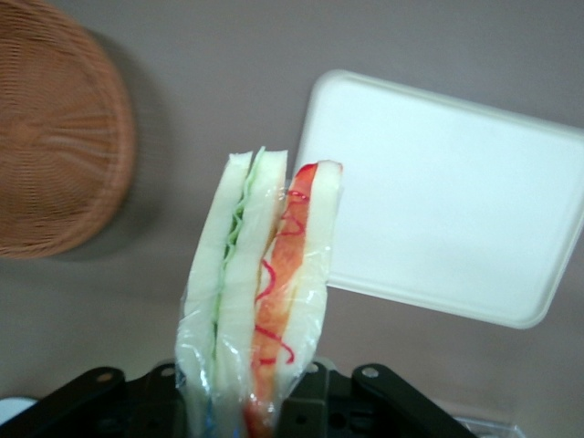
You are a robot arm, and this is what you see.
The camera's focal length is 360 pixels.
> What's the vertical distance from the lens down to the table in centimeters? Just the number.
46.3
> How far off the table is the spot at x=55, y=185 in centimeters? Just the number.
1.7
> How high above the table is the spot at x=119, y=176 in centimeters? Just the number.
5.8
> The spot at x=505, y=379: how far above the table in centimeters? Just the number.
0.0
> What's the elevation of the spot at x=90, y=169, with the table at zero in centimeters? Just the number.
1.6
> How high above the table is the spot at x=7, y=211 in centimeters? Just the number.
2.0
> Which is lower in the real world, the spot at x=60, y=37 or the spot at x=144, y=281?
spot at x=144, y=281
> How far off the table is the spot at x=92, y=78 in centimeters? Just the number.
2.1
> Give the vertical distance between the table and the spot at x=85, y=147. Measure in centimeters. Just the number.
1.7
